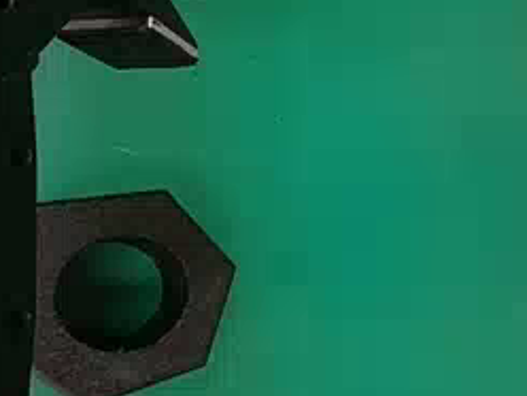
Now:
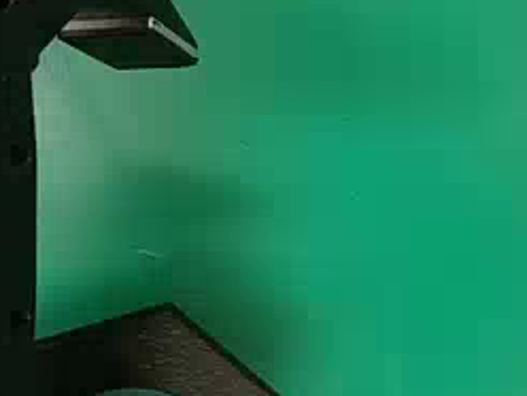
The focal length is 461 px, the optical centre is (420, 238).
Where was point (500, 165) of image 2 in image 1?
[394, 107]
